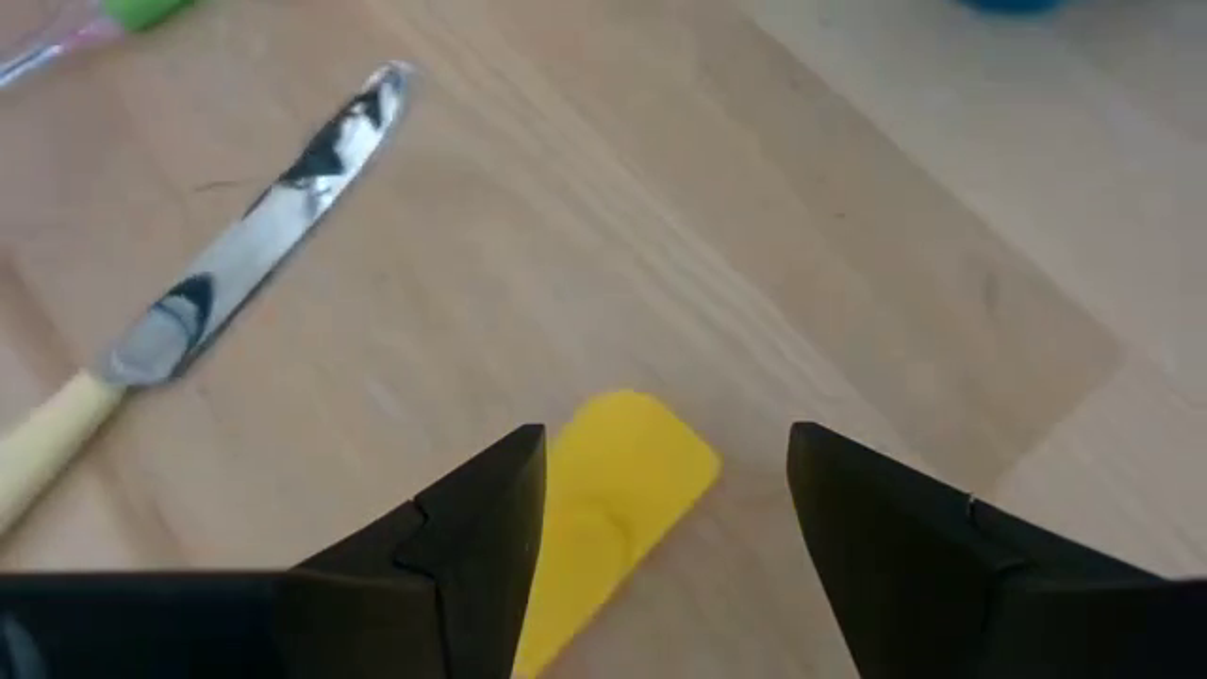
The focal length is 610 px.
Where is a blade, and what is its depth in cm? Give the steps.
Pixel: (185, 319)
Edges: (123, 384), (408, 86)
Size in the image = sqrt((408 - 123)^2 + (384 - 86)^2) = 412 px
Actual size ≈ 10.3 cm
Depth = focal length * actual size / size in the image = 610 * 10.3 / 412 = 15.2 cm
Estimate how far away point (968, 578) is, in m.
0.061
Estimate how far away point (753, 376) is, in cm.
13.2
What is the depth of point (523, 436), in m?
0.098
